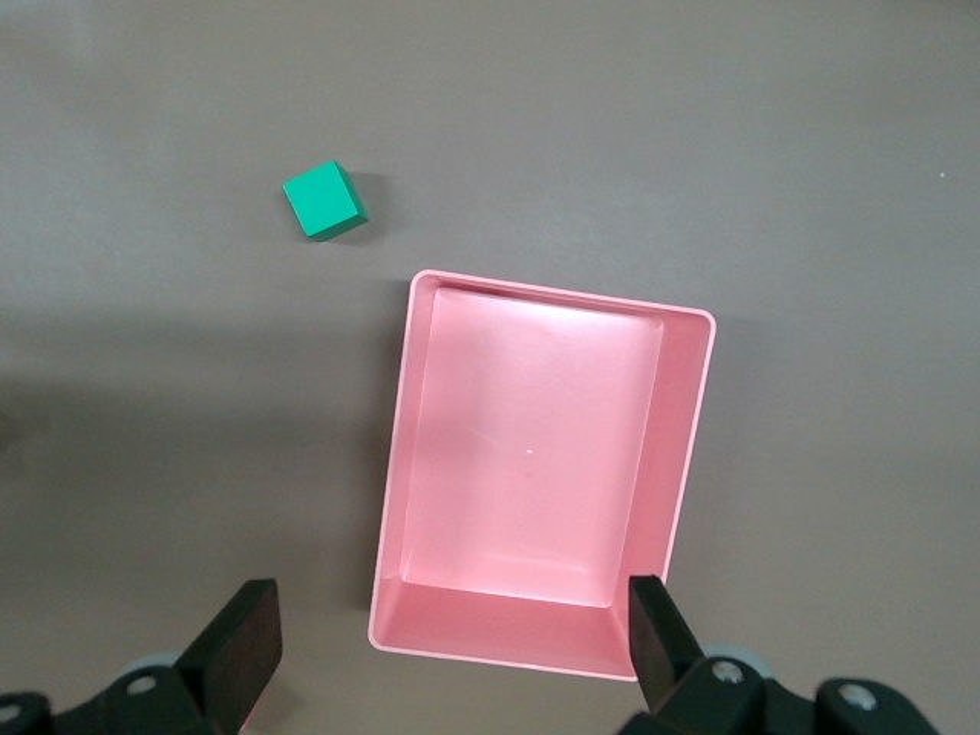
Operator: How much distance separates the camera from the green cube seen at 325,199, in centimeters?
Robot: That's 49.7 centimeters.
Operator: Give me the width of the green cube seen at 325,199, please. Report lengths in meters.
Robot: Roughly 0.054 meters.
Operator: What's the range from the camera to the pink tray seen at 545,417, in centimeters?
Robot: Approximately 57.2 centimeters.
